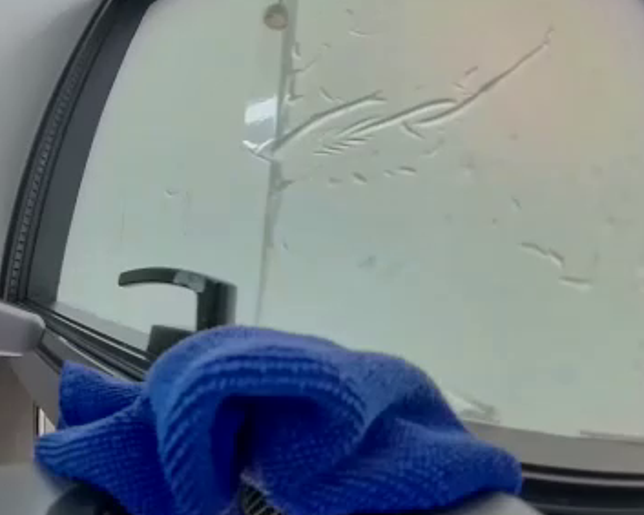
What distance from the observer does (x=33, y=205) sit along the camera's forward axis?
0.945ft

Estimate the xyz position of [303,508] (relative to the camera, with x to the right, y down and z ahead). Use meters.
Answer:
(0.000, 0.064, 0.056)

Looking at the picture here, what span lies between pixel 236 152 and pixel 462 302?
222 millimetres

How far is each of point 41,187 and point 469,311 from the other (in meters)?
0.572

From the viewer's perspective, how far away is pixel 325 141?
0.224 m

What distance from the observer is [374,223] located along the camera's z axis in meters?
0.197

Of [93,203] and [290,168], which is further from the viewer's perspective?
[93,203]

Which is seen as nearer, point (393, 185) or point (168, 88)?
point (393, 185)

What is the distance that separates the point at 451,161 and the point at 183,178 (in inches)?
9.70

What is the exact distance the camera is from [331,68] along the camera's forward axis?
24.1cm

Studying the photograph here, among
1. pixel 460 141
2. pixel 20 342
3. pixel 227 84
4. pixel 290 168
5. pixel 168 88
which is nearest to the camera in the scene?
pixel 20 342

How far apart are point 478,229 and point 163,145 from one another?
0.334m

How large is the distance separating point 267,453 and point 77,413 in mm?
64

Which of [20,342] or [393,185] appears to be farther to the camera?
[393,185]

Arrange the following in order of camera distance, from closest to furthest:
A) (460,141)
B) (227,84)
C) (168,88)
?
(460,141), (227,84), (168,88)

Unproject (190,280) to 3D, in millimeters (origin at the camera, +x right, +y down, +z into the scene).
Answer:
(-87, 14, 170)

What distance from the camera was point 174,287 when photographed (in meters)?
0.236

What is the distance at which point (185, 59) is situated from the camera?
331mm

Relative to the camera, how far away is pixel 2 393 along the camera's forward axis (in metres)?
0.235

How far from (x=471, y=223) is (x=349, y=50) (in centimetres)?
18.9

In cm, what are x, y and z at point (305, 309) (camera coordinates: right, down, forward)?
(-1.1, 3.7, 19.6)

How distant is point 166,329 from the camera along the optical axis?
170 mm

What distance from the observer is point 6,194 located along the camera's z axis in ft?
0.930
